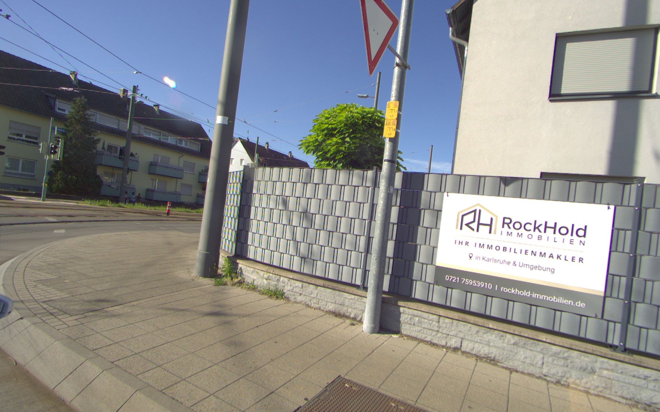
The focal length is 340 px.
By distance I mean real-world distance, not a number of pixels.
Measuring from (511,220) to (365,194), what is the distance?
166cm

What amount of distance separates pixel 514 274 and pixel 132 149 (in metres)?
41.1

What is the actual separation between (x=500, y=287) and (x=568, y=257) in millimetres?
664

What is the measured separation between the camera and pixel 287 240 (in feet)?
16.0

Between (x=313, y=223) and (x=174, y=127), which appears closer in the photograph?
(x=313, y=223)

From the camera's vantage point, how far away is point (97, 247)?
7.15 meters

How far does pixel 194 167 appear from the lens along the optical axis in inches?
1736

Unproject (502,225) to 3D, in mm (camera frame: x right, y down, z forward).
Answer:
(1771, 100, 3506)

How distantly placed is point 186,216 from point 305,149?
18.9m

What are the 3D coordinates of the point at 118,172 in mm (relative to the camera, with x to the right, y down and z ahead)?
(-22211, -4324, 35363)

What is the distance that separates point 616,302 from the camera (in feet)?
9.91

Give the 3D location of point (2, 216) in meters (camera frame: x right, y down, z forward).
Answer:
(-10.79, 0.03, 11.12)

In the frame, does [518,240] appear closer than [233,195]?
Yes

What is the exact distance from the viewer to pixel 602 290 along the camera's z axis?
3100 millimetres

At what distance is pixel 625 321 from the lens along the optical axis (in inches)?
117

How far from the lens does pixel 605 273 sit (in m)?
3.11

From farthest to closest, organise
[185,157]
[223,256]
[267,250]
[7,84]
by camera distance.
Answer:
1. [185,157]
2. [7,84]
3. [223,256]
4. [267,250]

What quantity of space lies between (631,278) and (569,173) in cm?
501

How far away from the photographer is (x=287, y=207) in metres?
4.92

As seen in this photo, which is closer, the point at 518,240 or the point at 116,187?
the point at 518,240

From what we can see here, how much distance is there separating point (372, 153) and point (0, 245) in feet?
25.6

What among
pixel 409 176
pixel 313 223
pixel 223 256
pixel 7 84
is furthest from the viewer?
pixel 7 84

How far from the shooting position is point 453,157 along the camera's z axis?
28.3ft
